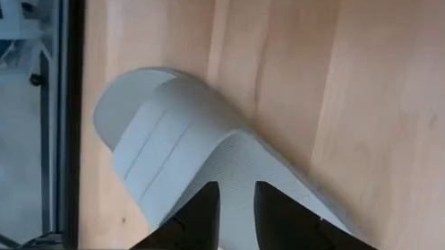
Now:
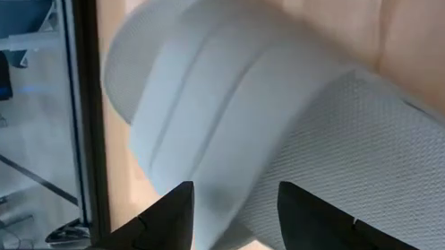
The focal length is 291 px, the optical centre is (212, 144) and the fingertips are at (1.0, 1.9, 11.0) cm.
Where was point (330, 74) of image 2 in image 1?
[230, 131]
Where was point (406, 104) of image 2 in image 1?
[269, 153]
